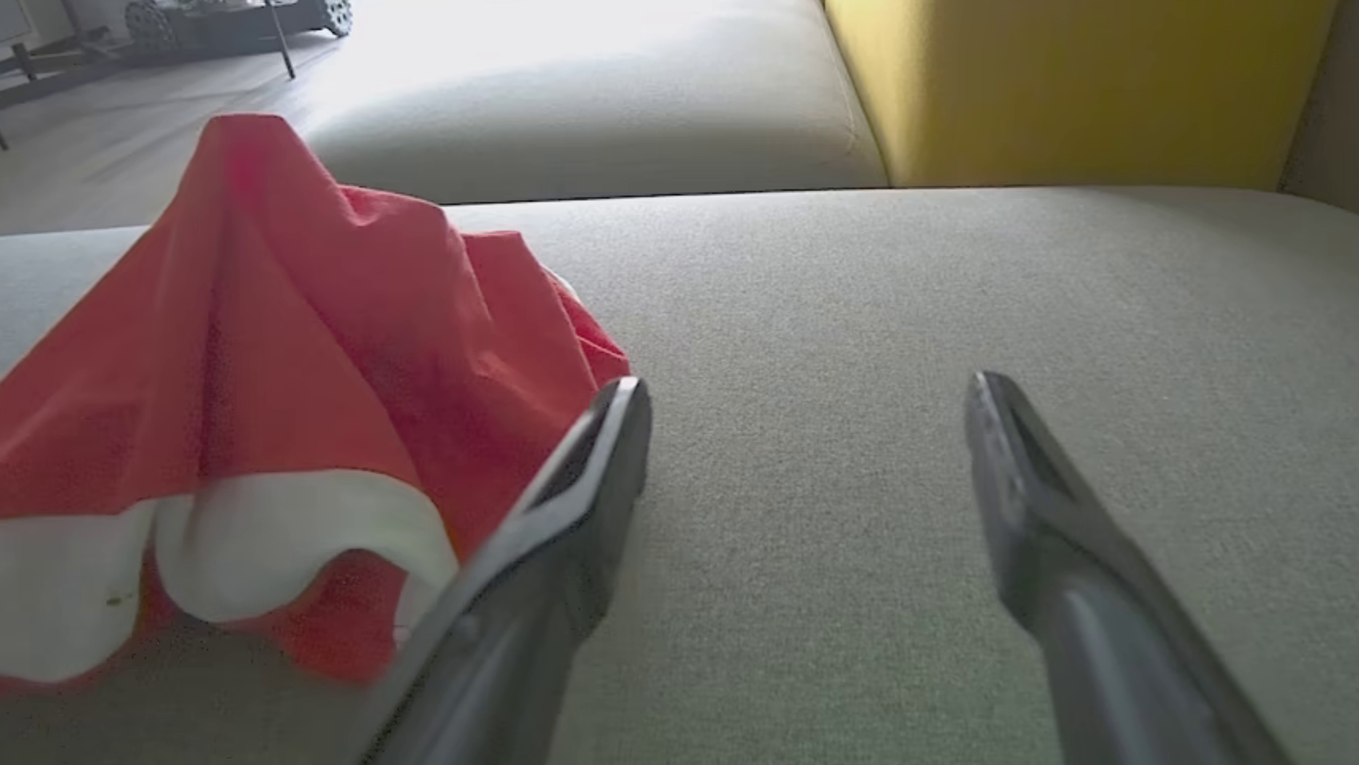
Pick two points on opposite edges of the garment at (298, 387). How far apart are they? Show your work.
Physical size ≈ 14.6 cm
Opposite edges: (57, 683), (443, 212)
Apparent size = sqrt((443 - 57)^2 + (683 - 212)^2) = 609 px
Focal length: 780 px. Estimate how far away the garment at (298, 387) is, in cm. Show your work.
Depth = focal length * physical size / apparent size = 780 * 14.6 / 609 = 18.7 cm
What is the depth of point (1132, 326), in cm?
34.4
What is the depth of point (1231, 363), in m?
0.321
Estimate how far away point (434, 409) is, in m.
0.213
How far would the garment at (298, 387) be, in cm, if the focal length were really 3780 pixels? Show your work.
Depth = focal length * physical size / apparent size = 3780 * 14.6 / 609 = 90.6 cm
